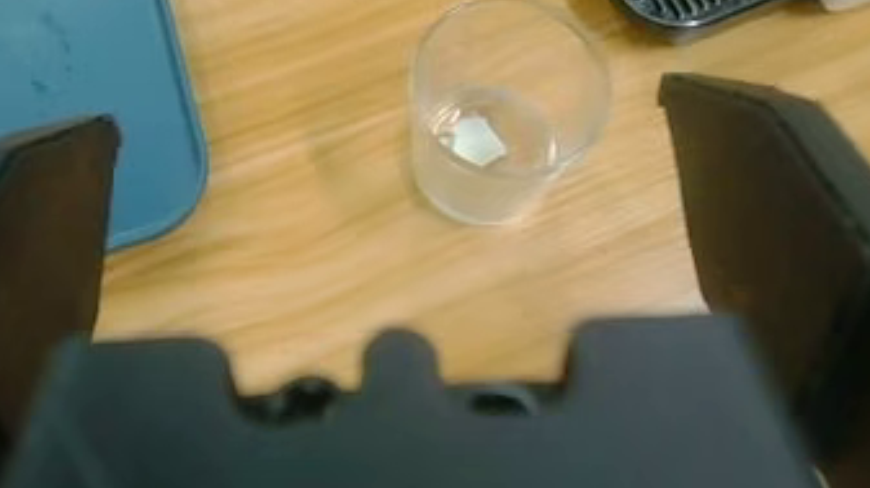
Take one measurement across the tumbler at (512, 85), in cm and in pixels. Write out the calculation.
Actual span ≈ 9.4 cm
Edges: (416, 182), (577, 21)
Span in the image = √((577 − 416)² + (182 − 21)²) = 228 px
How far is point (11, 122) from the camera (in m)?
0.35
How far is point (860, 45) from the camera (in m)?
0.36
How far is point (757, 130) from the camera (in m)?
0.10
